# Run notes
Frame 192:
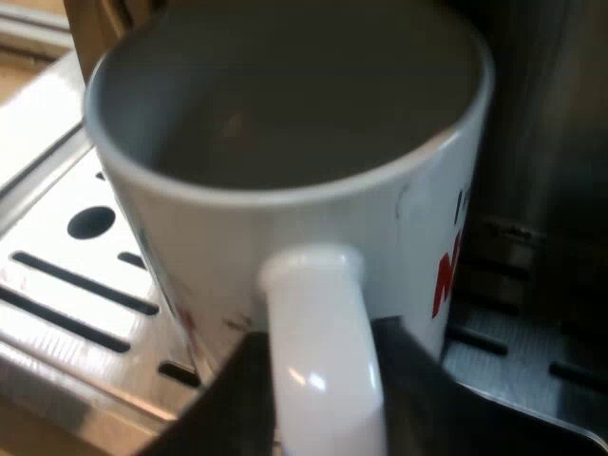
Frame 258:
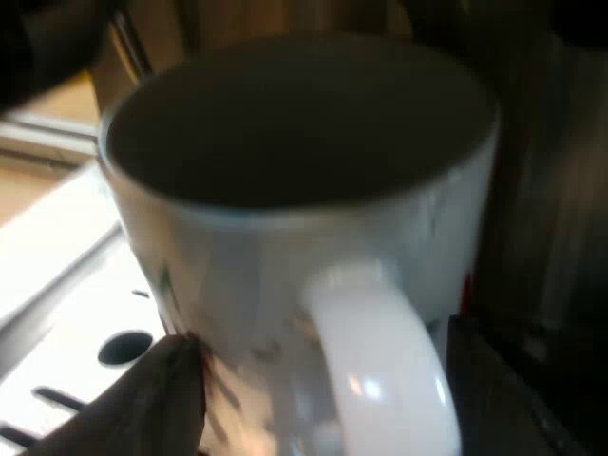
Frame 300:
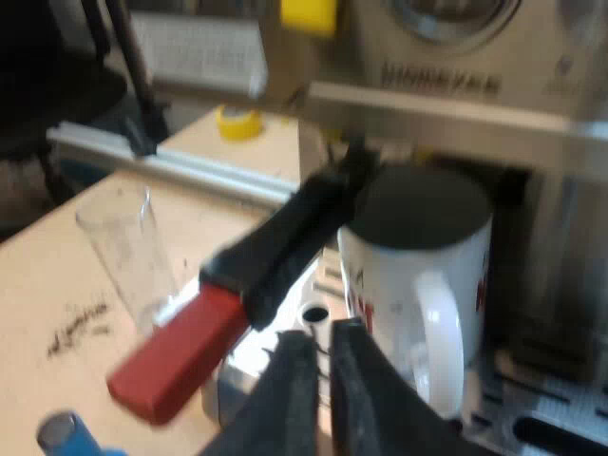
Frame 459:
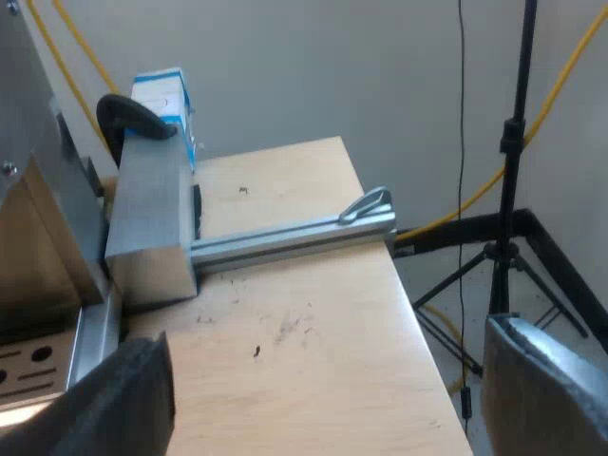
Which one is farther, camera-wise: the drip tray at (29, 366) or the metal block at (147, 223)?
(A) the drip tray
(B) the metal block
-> B
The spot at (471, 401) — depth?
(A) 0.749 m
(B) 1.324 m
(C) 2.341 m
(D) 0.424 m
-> B
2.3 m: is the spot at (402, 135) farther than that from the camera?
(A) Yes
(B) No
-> B
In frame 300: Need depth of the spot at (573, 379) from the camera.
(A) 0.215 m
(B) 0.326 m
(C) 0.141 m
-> B
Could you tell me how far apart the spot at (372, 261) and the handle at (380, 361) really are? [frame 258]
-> 0.020 m
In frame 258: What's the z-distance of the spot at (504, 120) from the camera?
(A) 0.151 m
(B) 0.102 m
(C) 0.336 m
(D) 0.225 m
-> A
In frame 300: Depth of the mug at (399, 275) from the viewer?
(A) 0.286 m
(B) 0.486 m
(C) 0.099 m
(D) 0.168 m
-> A
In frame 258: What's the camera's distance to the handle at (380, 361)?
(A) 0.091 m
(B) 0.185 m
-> A
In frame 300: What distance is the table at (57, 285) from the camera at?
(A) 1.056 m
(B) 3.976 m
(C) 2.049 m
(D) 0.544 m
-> D
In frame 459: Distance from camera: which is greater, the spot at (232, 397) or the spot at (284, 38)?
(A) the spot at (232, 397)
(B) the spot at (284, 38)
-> B
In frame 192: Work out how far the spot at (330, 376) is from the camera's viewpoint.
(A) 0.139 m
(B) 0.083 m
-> B
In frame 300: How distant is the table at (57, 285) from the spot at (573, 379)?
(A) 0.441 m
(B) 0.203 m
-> A
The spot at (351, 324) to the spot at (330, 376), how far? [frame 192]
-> 0.010 m
